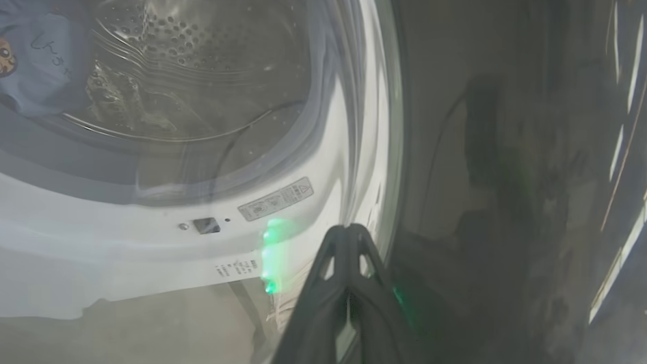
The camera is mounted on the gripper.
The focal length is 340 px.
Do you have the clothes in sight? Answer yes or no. yes
